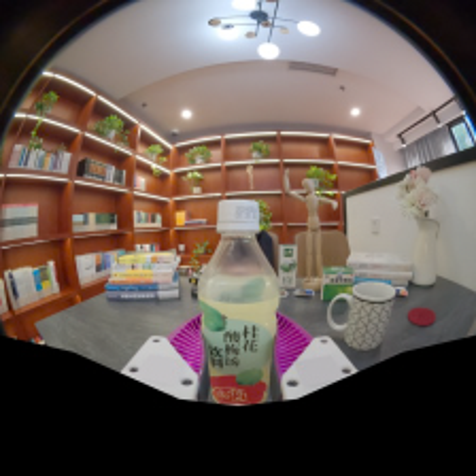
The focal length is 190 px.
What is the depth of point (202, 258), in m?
2.754
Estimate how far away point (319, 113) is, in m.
1.876
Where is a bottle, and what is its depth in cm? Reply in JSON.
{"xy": [239, 290], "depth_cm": 9.8}
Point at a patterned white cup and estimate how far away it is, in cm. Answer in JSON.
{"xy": [370, 304], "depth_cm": 18.9}
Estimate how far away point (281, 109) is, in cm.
191.5
